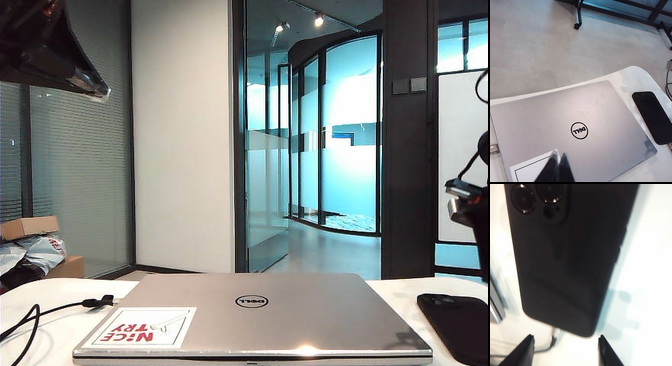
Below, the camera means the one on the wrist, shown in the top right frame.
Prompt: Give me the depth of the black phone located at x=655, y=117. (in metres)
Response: 0.484

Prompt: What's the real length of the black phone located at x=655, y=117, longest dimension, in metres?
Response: 0.161

